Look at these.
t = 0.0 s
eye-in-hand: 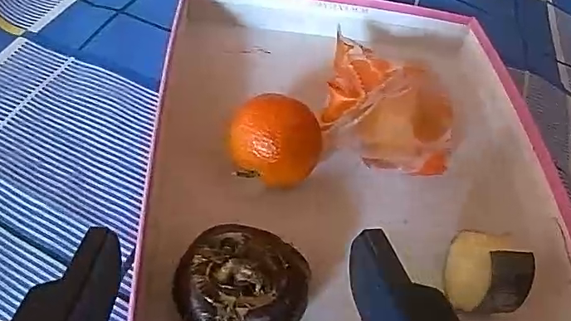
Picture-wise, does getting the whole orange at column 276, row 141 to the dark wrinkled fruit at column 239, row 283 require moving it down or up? Down.
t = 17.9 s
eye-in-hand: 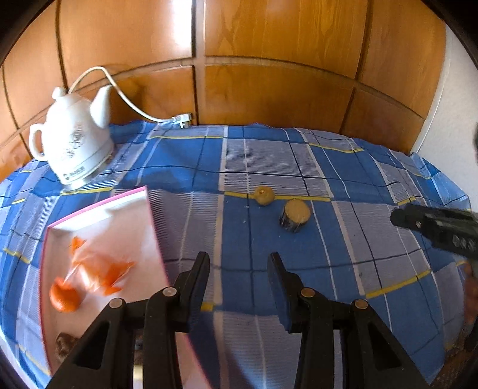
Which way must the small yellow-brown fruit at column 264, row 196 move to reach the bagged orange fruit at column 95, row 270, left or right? Left.
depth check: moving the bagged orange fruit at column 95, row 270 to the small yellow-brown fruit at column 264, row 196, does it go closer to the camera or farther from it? Farther.
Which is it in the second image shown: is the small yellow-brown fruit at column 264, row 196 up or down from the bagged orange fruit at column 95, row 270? Up.
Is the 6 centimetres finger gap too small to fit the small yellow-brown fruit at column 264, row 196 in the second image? No.
